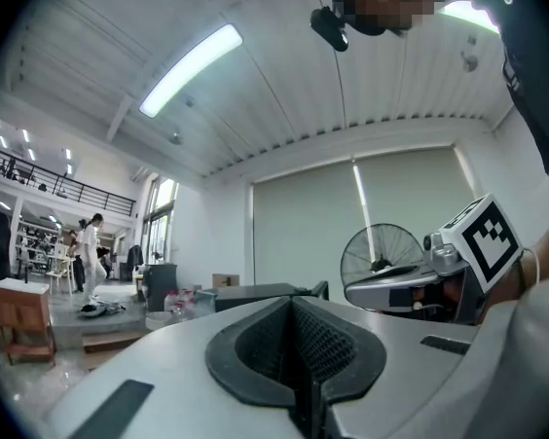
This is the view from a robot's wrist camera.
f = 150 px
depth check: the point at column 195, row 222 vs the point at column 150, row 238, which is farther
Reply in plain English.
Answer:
For the point at column 195, row 222 versus the point at column 150, row 238, the deeper object is the point at column 150, row 238.
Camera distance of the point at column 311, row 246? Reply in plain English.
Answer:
The z-distance from the camera to the point at column 311, row 246 is 1.94 m.
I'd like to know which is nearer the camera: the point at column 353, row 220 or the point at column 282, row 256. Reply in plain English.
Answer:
Between the point at column 353, row 220 and the point at column 282, row 256, the one more in the foreground is the point at column 353, row 220.
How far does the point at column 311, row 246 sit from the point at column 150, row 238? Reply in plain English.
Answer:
In the real scene, the point at column 150, row 238 and the point at column 311, row 246 are separated by 5.10 m, point to point.
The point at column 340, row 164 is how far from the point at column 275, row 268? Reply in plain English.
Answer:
The actual distance between the point at column 275, row 268 and the point at column 340, row 164 is close to 1.81 m.
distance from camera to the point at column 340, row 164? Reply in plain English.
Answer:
The image puts the point at column 340, row 164 at a depth of 2.01 m.
